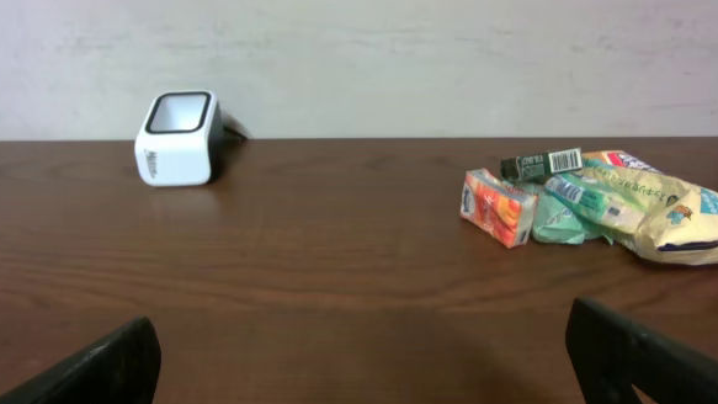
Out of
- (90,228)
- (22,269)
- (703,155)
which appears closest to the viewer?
(22,269)

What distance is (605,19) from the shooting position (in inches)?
20.53

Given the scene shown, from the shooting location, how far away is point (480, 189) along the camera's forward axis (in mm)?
385

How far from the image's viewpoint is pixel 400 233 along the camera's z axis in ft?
1.343

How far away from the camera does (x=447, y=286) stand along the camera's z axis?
0.343 metres

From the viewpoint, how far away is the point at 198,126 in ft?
1.598

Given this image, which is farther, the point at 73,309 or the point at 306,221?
the point at 306,221

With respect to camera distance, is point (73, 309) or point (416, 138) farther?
point (416, 138)

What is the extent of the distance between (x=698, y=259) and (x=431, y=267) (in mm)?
210

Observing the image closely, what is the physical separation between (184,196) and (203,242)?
0.345 ft

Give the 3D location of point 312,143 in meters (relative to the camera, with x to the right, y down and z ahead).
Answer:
(-0.071, -0.089, 0.604)

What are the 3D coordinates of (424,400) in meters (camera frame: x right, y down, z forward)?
(0.042, 0.127, 0.256)

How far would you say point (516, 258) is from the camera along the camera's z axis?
0.373 m

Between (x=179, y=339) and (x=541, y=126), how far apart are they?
555 mm

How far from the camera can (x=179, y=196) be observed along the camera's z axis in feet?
1.560

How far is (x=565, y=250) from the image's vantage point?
0.381 meters

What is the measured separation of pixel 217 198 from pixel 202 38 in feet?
0.792

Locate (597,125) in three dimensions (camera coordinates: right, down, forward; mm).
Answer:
(357, -115, 599)

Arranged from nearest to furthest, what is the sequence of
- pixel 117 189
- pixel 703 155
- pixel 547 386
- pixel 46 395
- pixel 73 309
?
pixel 46 395 < pixel 547 386 < pixel 73 309 < pixel 117 189 < pixel 703 155

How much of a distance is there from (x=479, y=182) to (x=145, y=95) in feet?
1.652

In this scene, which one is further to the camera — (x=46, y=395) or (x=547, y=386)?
(x=547, y=386)

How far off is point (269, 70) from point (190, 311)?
37.2 centimetres

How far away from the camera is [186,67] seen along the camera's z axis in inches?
22.40
